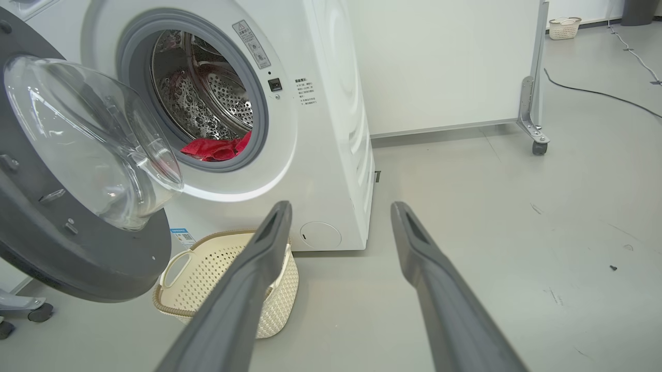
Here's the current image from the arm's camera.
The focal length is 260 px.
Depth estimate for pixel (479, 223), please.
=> 24.1 inches
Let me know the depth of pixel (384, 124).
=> 36.4 inches
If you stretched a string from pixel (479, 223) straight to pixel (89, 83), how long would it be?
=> 30.6 inches
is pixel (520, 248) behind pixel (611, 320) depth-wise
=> yes
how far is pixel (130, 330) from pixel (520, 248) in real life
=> 36.4 inches
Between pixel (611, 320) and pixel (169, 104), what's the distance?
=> 35.7 inches
